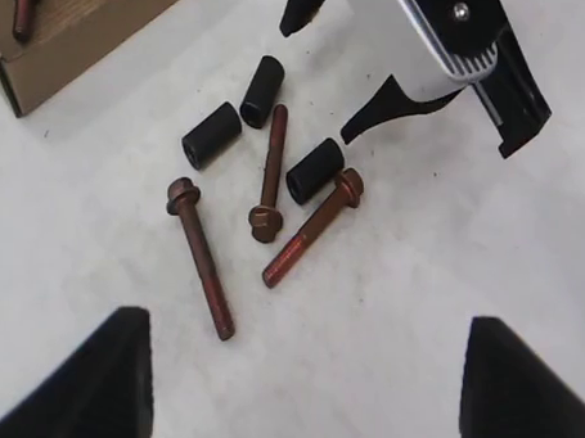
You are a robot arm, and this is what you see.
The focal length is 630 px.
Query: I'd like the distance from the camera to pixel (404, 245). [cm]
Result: 30.7
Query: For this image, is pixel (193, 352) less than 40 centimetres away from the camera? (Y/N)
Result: Y.
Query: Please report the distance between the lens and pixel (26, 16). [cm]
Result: 34.1
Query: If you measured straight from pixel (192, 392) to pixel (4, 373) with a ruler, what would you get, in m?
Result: 0.078
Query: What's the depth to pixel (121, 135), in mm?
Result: 325
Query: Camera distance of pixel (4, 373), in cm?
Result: 27.3
